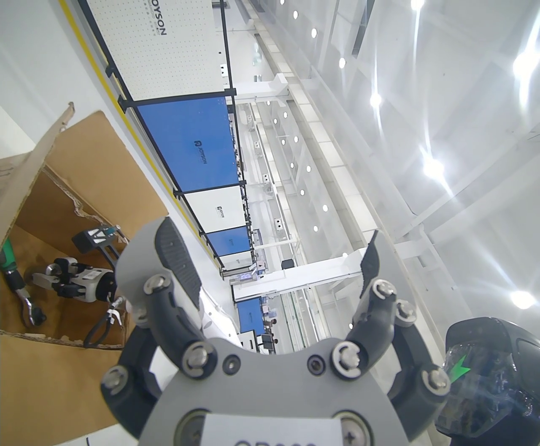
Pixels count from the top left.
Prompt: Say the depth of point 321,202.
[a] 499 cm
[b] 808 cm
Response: b

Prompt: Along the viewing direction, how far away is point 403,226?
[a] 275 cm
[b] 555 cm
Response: b

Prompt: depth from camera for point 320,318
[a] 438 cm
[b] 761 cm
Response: b

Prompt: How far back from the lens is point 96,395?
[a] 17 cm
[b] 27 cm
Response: b

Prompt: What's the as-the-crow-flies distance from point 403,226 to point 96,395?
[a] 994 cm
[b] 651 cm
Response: b

